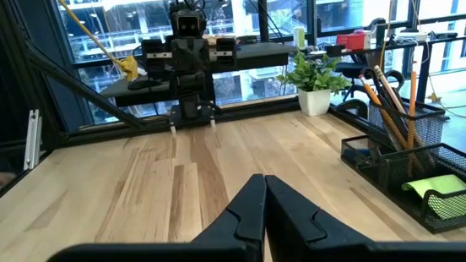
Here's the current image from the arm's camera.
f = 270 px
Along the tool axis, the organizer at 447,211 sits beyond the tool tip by 166 millimetres.
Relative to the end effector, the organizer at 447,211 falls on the right.
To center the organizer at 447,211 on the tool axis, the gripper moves 226 millimetres right and 131 millimetres down.
